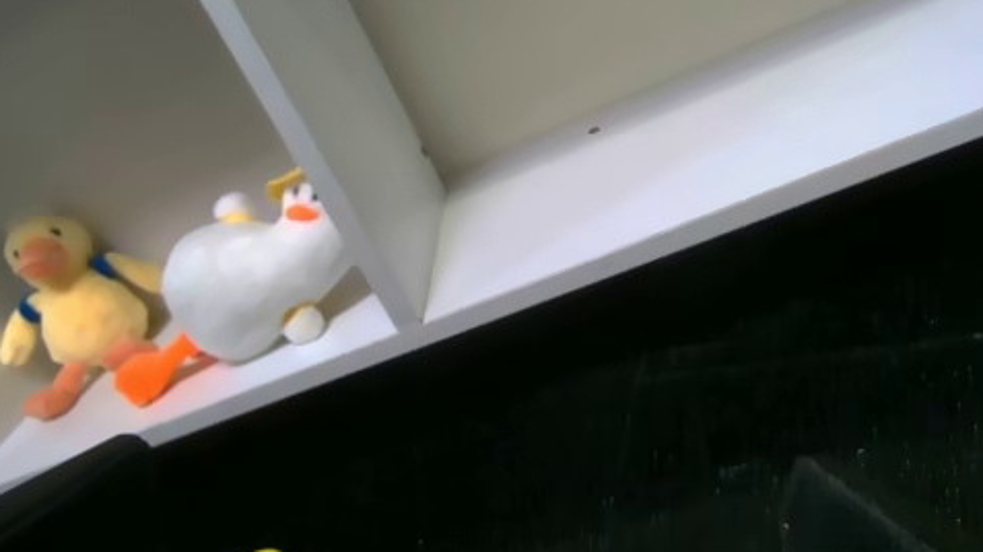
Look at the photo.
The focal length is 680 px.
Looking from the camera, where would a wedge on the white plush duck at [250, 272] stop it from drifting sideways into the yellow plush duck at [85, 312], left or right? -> left
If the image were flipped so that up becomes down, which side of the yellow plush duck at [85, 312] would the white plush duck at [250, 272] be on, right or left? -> right
